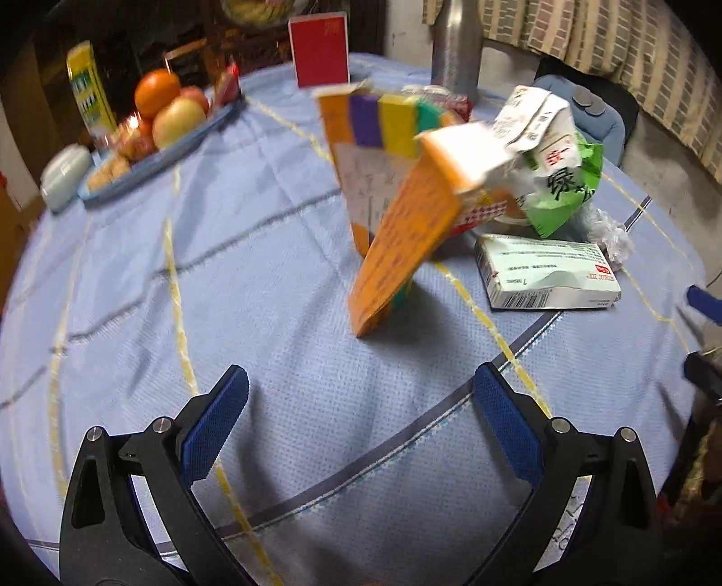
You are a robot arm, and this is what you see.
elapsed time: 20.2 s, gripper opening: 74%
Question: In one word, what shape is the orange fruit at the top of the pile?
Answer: Round

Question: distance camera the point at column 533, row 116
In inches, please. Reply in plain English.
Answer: The range from the camera to the point at column 533, row 116 is 4.3 in.

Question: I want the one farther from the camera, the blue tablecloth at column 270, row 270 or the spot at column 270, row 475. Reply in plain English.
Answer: Between the spot at column 270, row 475 and the blue tablecloth at column 270, row 270, the one that lies farther from the camera is the blue tablecloth at column 270, row 270.

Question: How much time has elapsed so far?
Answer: The elapsed time is 20.2 s.

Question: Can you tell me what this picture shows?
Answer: A two-fingered gripper is held over a table with a patterned cloth, where there are boxes, a crumpled packet, a metal bottle and a tray of fruit.

